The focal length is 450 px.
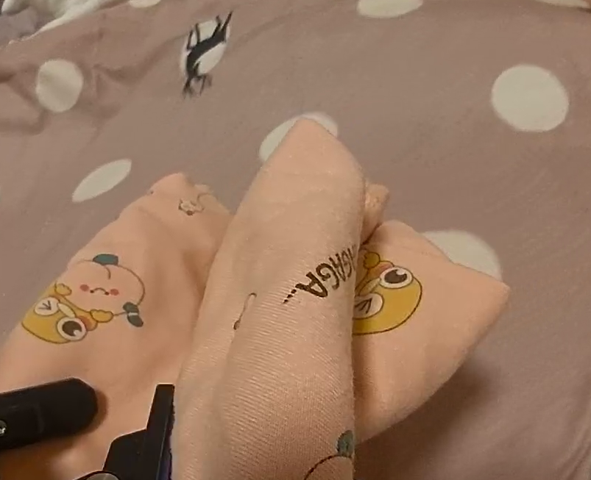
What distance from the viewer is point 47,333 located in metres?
0.147

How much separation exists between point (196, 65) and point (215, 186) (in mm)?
171

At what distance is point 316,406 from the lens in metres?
0.076

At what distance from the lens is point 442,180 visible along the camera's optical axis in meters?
0.291

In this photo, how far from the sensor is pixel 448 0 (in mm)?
386

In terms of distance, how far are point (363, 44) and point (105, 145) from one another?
0.936 ft

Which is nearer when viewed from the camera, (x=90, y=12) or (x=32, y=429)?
(x=32, y=429)

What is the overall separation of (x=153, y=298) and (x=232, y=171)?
0.217 metres

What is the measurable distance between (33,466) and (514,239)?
0.255m

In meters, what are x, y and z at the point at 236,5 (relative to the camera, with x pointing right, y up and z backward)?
(-0.055, 0.262, -0.456)

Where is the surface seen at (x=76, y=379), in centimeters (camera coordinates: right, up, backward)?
(-7.5, -4.8, -13.8)

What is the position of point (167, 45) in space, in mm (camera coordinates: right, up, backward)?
(-136, 224, -469)

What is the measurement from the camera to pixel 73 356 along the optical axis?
0.143m

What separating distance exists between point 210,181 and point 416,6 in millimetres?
260

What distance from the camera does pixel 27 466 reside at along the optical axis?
115mm

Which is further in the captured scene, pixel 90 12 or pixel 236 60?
pixel 90 12

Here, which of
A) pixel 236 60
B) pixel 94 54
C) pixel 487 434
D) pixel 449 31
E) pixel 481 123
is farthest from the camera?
pixel 94 54

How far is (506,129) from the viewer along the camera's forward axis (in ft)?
1.020

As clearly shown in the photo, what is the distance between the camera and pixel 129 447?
9.1 centimetres

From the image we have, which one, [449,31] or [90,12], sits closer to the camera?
[449,31]

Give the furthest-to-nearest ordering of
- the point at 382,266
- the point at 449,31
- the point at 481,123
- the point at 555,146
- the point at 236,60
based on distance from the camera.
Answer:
the point at 236,60 > the point at 449,31 > the point at 481,123 > the point at 555,146 > the point at 382,266

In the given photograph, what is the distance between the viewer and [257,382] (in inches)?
3.10

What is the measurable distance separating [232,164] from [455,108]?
189 millimetres
